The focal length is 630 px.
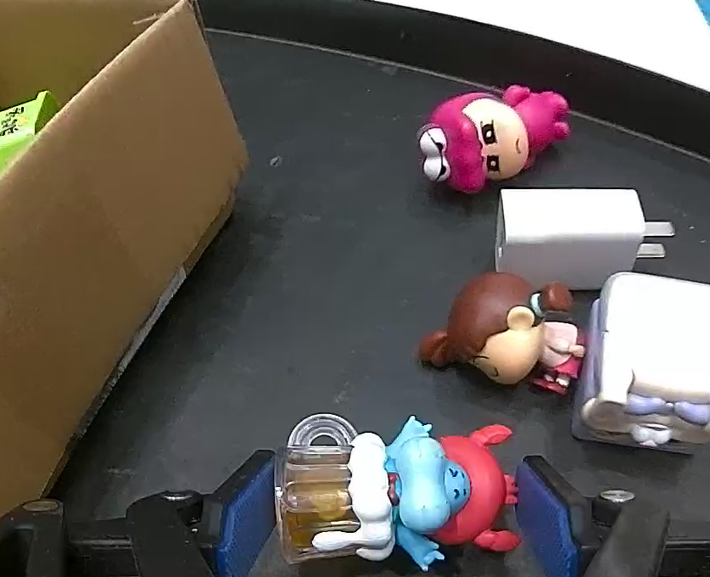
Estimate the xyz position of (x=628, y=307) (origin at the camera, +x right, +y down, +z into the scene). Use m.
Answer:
(0.077, 0.005, 0.167)

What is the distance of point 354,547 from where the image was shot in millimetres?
127

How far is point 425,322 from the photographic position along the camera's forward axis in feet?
0.726

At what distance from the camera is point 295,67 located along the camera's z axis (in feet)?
1.048

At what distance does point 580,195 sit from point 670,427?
0.269 ft

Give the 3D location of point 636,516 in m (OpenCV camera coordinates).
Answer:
(0.042, 0.034, 0.083)

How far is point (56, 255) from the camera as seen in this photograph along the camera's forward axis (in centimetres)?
16.0

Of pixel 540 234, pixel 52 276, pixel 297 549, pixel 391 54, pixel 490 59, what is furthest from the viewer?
pixel 391 54

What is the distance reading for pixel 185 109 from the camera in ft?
0.626

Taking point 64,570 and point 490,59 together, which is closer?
point 64,570

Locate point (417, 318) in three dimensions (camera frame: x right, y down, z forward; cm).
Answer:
(2.2, 1.1, 22.3)

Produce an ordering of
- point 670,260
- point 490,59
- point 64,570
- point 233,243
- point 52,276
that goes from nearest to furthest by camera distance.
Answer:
point 64,570 < point 52,276 < point 670,260 < point 233,243 < point 490,59

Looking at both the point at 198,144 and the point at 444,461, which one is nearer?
the point at 444,461

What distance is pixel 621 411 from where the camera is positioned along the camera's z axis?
15.8cm

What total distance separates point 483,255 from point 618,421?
8.9 centimetres

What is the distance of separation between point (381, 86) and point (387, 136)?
0.038 meters

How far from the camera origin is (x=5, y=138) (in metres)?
0.214

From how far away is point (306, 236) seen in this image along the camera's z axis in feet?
0.821

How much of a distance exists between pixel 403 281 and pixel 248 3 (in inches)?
7.93

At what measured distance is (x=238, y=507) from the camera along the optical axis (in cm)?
10.4

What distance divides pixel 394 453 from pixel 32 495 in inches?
4.69

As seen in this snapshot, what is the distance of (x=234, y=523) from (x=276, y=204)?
0.179m
